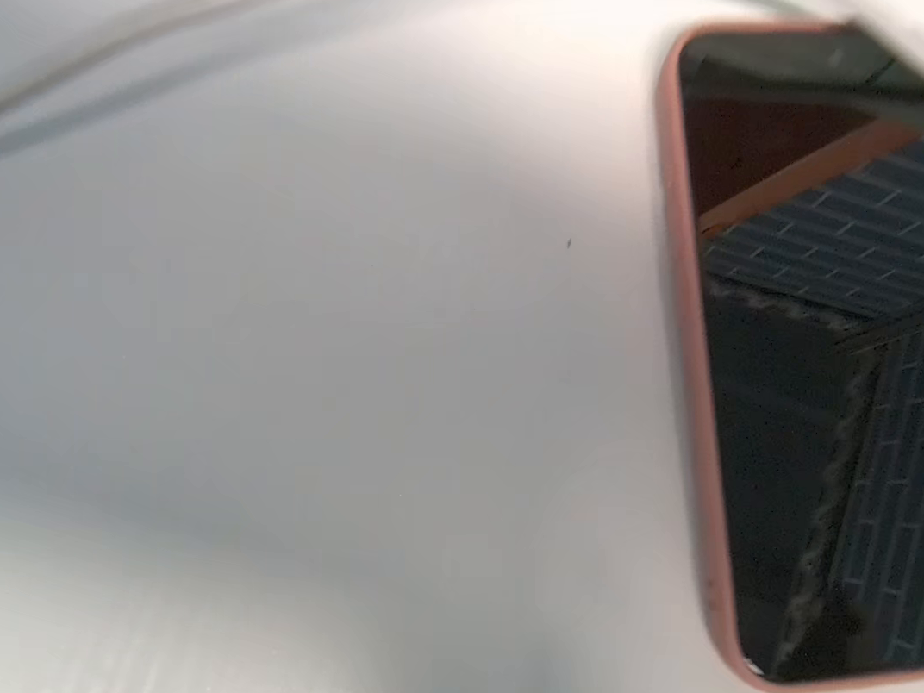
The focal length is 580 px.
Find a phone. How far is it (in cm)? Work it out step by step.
Pixel: (862, 568)
Endpoints: (794, 24), (873, 682)
Span in pixels = sqrt((873 - 794)^2 + (682 - 24)^2) = 663 px
Real span: about 15.0 cm
Distance = focal length * real span / span in pixels = 580 * 15.0 / 663 = 13.1 cm
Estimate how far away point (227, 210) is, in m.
0.129
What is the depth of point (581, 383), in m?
0.134
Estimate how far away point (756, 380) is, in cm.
13.4
